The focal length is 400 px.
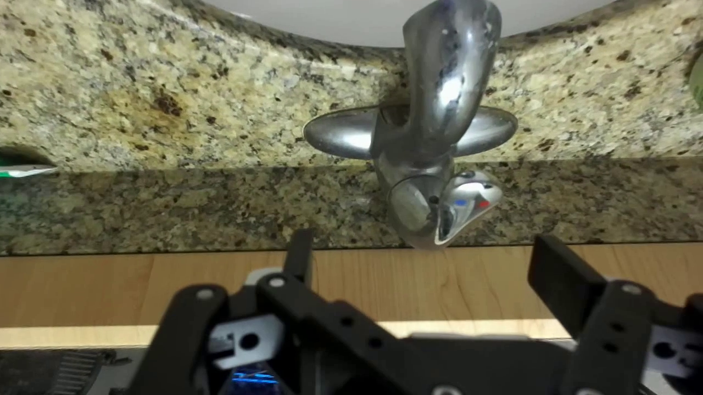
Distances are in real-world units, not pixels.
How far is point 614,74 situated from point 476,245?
15.0cm

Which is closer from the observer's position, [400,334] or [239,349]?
[239,349]

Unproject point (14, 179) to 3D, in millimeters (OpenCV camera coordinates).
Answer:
(-302, -18, 360)

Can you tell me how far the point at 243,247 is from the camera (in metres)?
0.317

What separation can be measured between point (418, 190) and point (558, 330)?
145 millimetres

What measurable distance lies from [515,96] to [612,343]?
234 millimetres

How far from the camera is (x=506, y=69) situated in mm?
267

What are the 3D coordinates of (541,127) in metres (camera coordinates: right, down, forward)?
(0.148, -0.057, 0.316)

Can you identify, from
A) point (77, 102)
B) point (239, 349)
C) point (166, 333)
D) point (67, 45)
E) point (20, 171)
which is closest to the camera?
point (166, 333)

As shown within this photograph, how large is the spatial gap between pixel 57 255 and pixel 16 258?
3.1 centimetres

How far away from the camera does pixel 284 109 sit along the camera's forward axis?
0.297 meters

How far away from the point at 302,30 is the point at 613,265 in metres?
0.277

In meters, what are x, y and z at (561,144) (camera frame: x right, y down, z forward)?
(0.172, -0.046, 0.334)

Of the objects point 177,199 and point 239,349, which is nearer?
point 239,349

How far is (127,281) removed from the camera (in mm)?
305

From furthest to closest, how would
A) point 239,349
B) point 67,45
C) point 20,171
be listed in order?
point 20,171 > point 67,45 > point 239,349

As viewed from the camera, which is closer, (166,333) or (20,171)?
(166,333)

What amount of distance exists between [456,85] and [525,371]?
0.125 meters

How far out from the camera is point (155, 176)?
1.170 ft

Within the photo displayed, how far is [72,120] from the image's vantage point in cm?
30.5

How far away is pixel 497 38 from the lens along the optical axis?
17.2 cm

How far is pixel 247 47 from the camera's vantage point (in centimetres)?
25.2

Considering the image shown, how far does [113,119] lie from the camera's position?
305 mm
